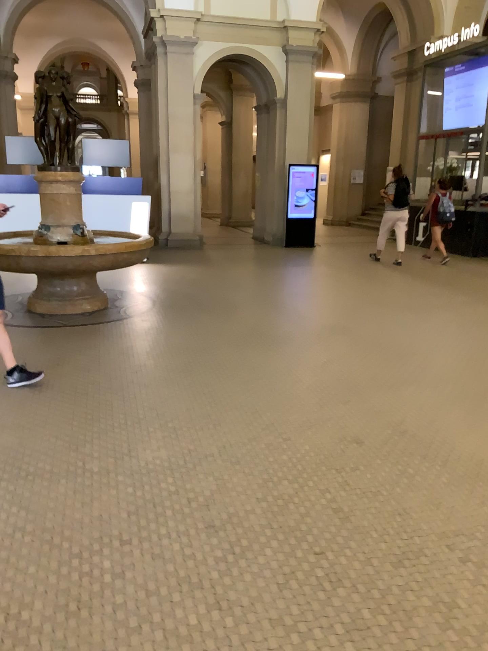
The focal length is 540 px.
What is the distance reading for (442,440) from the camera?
3139mm

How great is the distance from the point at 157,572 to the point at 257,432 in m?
1.26

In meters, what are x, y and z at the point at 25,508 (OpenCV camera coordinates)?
(-0.98, 0.83, 2.44)

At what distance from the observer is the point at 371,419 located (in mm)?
3400

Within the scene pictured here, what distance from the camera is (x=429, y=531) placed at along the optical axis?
232 cm

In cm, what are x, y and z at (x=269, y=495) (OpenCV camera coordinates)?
(11, 81, 257)

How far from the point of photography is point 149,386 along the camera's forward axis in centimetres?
390

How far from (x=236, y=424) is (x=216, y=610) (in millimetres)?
1482

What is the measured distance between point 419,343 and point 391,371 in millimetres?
880

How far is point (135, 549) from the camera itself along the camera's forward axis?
7.17 feet

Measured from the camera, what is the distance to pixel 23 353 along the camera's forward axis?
15.0 ft

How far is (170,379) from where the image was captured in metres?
4.05

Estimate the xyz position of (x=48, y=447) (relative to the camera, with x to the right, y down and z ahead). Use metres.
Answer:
(-1.08, 0.68, 2.98)

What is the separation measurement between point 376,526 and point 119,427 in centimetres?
162

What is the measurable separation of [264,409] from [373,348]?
166cm

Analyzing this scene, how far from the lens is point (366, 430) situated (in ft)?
10.7

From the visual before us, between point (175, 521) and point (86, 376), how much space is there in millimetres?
1977

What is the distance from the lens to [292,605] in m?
1.91
